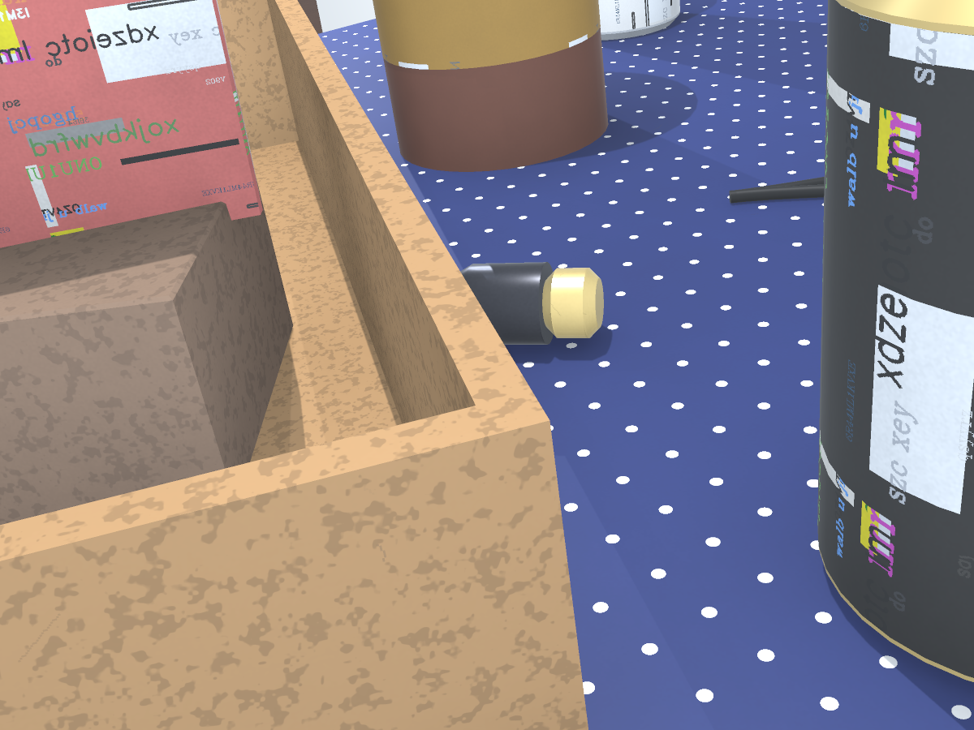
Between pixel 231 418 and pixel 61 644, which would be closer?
pixel 61 644

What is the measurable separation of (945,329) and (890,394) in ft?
0.053

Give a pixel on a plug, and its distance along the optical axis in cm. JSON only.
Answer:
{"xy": [537, 300], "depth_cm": 28.1}

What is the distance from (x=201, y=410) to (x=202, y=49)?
7.9cm

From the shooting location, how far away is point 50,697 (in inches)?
4.90

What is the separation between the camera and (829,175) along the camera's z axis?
6.50 inches

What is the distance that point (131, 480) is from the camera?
0.783 ft

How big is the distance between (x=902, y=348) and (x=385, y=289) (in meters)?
0.100

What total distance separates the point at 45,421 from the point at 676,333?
15.7 cm

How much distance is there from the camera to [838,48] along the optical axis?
0.152m

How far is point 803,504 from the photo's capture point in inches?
8.76

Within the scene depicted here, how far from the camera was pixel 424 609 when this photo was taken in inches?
5.20

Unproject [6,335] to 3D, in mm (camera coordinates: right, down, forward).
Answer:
(-97, -6, 221)

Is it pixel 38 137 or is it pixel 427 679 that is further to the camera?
pixel 38 137

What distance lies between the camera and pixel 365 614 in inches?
5.13

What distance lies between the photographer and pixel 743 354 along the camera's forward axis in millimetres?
277

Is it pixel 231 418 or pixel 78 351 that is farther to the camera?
pixel 231 418

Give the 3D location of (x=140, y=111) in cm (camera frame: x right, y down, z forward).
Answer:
(-7.8, -5.7, 24.4)
